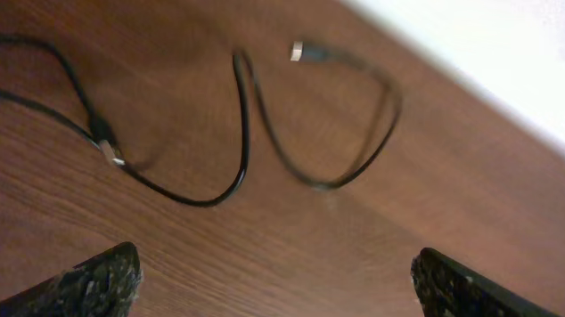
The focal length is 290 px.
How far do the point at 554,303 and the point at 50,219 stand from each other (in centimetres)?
40.2

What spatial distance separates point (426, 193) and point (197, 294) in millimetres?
192

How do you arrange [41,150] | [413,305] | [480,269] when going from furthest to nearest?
[480,269] → [413,305] → [41,150]

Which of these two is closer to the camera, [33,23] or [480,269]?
[33,23]

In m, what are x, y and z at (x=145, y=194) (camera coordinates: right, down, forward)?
(-0.087, 0.023, 0.185)

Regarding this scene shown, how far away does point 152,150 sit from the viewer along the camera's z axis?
19.0 centimetres

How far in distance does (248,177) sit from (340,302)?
0.366ft

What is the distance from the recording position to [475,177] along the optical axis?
255 millimetres

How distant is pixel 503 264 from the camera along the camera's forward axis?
0.248m

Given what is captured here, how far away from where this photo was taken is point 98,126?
184 mm

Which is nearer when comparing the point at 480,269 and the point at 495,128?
the point at 480,269

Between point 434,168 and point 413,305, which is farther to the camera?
point 434,168

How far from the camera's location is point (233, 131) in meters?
0.206

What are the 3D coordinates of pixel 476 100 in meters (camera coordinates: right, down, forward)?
(0.183, -0.055, 0.269)

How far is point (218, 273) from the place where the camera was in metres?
0.188

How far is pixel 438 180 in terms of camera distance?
0.245 m

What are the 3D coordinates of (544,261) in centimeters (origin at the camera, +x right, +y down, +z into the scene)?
(24.0, 9.4, 26.1)

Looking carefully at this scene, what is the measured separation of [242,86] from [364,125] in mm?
102

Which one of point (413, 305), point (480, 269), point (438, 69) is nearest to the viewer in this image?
point (413, 305)

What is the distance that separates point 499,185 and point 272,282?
0.223 m

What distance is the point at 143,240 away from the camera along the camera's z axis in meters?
0.180

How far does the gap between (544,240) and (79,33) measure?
16.37 inches

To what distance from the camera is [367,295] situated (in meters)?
0.212
